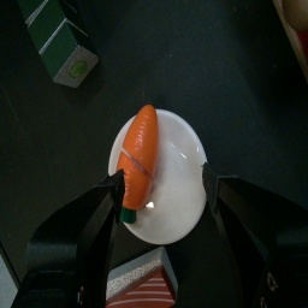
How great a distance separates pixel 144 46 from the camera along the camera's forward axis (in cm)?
25.2

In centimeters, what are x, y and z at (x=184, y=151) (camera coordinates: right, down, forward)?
(3.8, -0.2, 23.1)

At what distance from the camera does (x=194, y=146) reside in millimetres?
225

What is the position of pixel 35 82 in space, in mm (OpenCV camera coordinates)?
(-190, -87, 301)

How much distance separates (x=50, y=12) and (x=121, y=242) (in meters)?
0.24

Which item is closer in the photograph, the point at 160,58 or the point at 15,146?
the point at 160,58

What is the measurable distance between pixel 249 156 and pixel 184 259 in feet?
0.42

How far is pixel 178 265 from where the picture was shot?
0.25 meters

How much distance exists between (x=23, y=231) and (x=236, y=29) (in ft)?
1.31

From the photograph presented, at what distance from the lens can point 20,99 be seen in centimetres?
30.9

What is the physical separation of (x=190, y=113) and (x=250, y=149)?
79 mm

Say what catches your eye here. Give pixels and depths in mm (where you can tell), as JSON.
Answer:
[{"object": "small plate", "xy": [167, 181], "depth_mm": 240}, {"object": "carrot", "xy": [140, 160]}]

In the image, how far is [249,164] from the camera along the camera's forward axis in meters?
0.22

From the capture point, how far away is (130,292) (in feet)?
0.75

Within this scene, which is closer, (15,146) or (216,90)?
(216,90)

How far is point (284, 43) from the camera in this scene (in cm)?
21.1

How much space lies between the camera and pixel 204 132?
0.24 metres

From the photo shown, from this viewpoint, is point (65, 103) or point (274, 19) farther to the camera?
point (65, 103)
